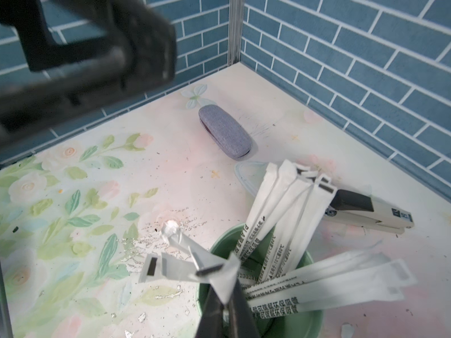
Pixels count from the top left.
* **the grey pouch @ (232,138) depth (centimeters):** 41.3
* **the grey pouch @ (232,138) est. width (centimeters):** 6.5
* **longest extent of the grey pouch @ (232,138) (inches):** 6.1
